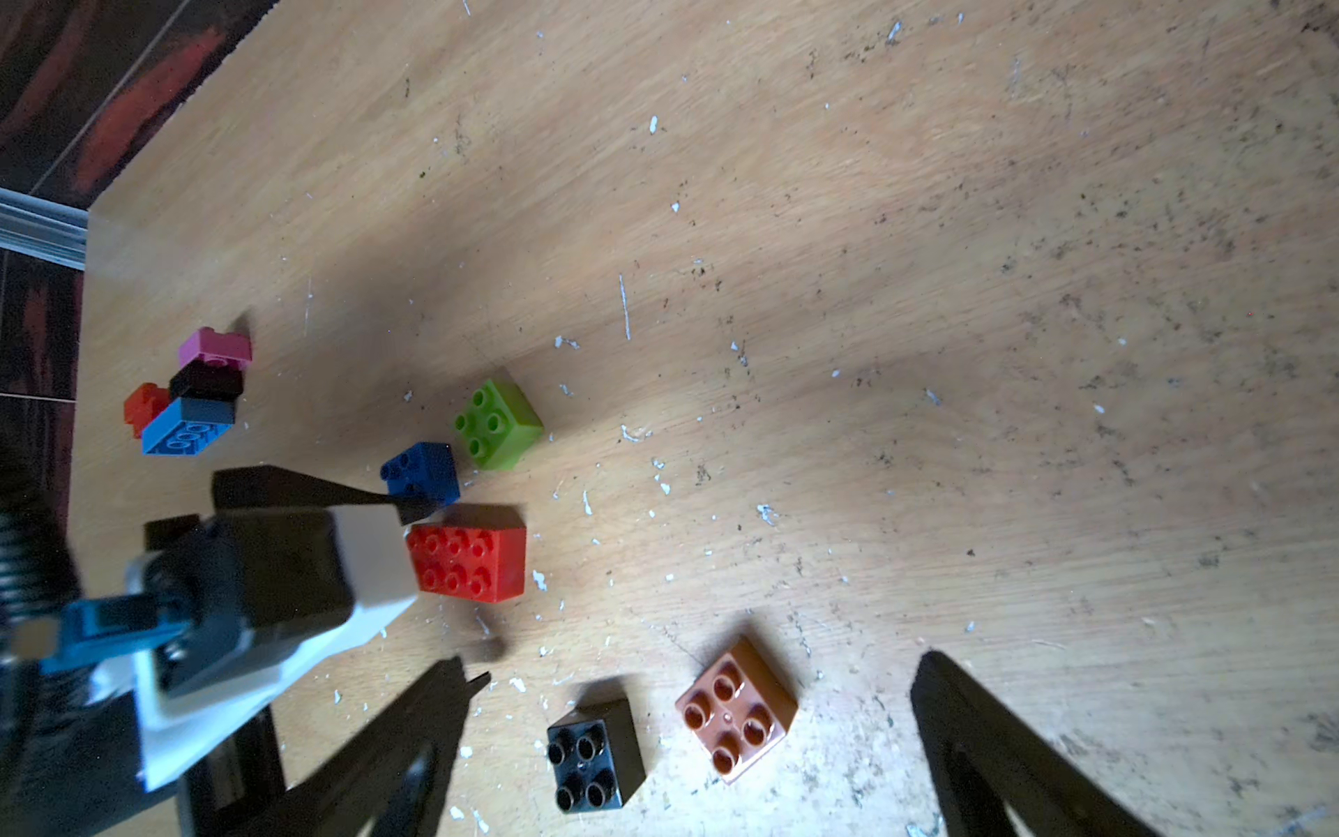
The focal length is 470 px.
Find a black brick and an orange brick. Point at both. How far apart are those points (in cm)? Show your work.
Black brick: at (594, 755), depth: about 18.7 cm
Orange brick: at (736, 708), depth: about 17.0 cm
Gap across the image: about 6.1 cm
Depth gap = 18.7 - 17.0 = 1.7 cm
Distance = sqrt(gap across the image^2 + depth gap^2) = sqrt(6.1^2 + 1.7^2) = 6.3 cm
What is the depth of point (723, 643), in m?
0.194
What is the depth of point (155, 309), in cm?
47.1
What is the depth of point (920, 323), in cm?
17.5
